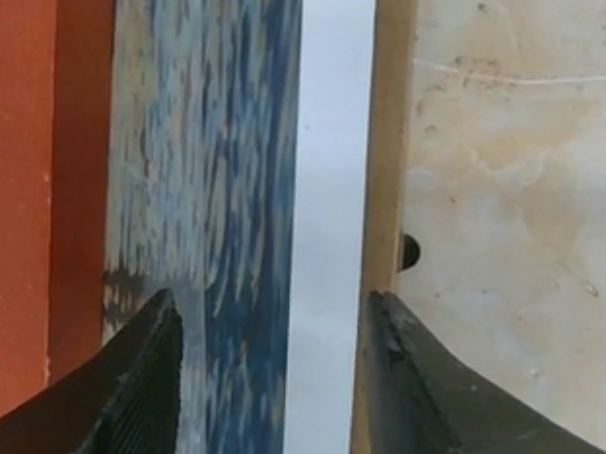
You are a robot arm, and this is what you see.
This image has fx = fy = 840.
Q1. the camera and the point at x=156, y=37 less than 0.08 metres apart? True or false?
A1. false

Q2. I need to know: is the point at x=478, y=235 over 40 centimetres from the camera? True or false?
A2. false

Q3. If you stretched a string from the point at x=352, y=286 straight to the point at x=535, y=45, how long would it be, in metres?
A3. About 0.060 metres apart.

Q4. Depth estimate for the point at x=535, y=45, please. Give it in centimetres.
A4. About 15.7 centimetres from the camera.

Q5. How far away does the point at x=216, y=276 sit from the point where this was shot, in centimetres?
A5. I'd estimate 18.5 centimetres.

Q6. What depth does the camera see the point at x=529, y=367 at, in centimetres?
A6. Close to 16.9 centimetres.

